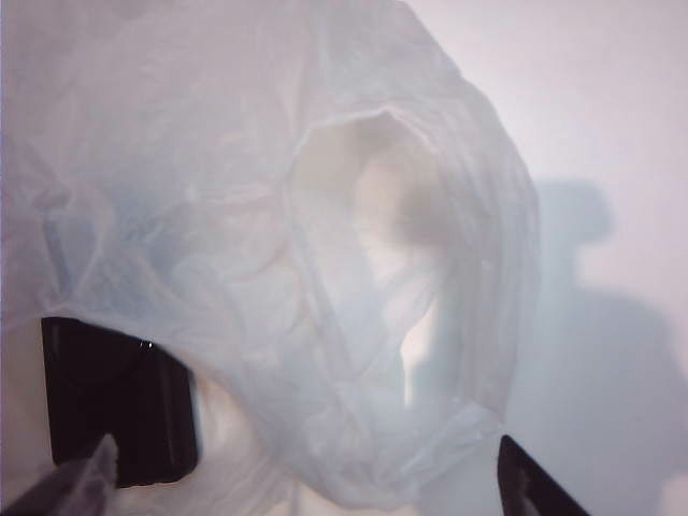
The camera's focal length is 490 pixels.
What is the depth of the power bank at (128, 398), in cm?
24.2
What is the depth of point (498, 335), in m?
0.202
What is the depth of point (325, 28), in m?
0.236
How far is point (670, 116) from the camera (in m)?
0.195
